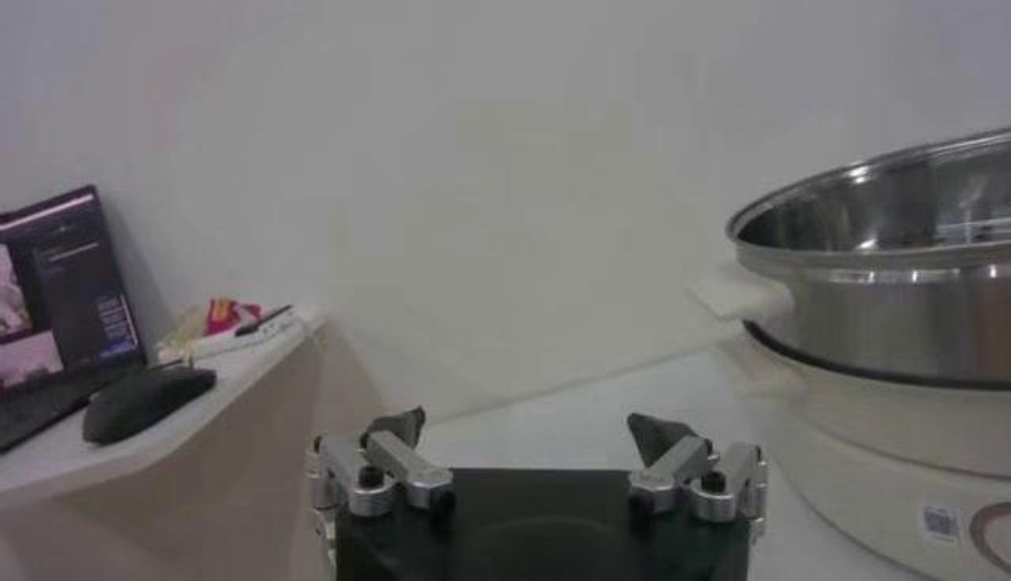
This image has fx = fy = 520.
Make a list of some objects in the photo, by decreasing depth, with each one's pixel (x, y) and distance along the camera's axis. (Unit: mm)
- black laptop: [68, 329]; 701 mm
- white power strip: [225, 341]; 630 mm
- black computer mouse: [135, 403]; 430 mm
- white electric steamer pot: [872, 299]; 265 mm

